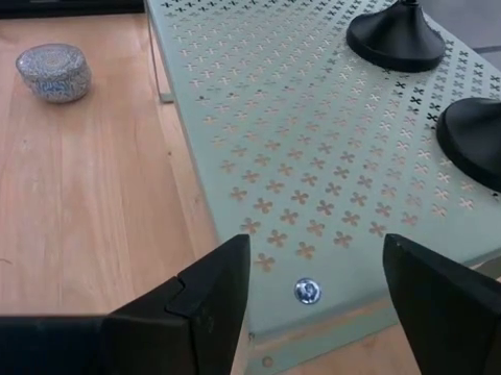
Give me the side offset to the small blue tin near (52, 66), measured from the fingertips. 0.24 m to the left.
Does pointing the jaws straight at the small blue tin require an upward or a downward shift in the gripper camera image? Up.
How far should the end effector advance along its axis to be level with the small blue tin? 0.26 m.
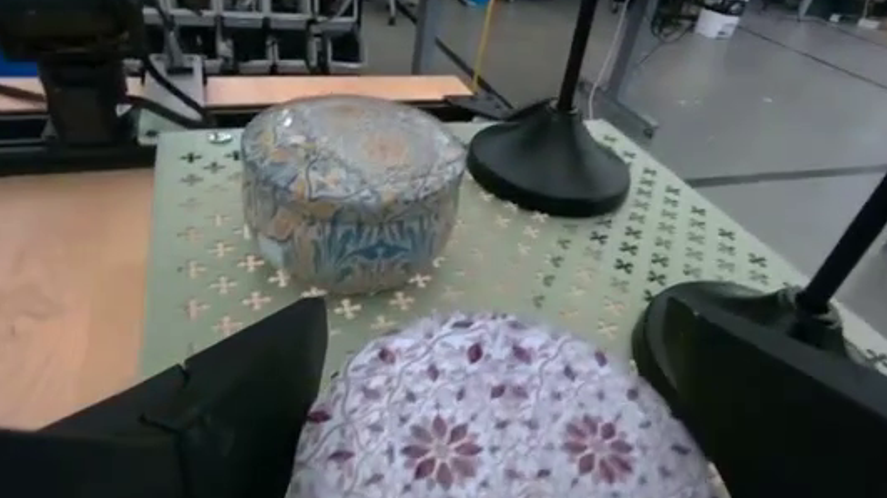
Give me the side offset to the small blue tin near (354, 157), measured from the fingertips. 0.03 m to the left.
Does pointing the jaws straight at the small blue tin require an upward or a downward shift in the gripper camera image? Up.
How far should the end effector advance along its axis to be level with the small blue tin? 0.03 m.
